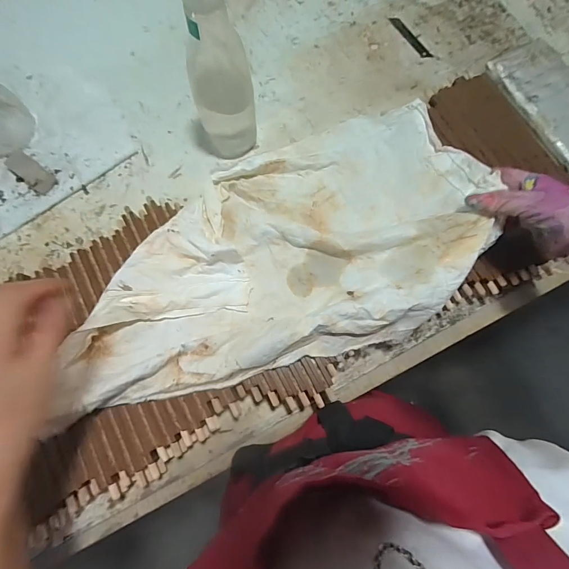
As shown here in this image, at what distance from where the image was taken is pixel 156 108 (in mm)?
540

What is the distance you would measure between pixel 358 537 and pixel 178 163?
505 millimetres

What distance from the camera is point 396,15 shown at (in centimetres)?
59.3

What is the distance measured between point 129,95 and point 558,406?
1752 millimetres

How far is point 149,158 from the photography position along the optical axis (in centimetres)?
51.6

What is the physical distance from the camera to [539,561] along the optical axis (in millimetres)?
148

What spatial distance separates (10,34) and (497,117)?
0.809 m

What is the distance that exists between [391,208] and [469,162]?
105 mm

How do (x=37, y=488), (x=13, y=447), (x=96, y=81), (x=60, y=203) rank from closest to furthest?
(x=13, y=447), (x=37, y=488), (x=60, y=203), (x=96, y=81)

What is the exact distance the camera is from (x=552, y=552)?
150 millimetres

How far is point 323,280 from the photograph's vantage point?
1.365ft

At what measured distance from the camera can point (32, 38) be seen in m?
0.576

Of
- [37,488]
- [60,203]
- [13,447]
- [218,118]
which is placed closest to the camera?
[13,447]

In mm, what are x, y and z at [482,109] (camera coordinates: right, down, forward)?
(285, -252, 483)

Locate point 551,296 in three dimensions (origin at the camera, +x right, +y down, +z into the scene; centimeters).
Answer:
(102.6, 4.6, 128.7)

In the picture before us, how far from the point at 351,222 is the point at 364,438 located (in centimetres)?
25.8

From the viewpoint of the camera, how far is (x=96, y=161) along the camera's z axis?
0.506 m

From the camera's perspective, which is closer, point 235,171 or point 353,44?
point 235,171

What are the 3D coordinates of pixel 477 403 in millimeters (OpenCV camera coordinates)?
(666, 411, 1160)

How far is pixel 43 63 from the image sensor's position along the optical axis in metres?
0.563

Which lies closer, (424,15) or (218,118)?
(218,118)

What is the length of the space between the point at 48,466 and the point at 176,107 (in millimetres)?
520

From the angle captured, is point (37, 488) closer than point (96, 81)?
Yes
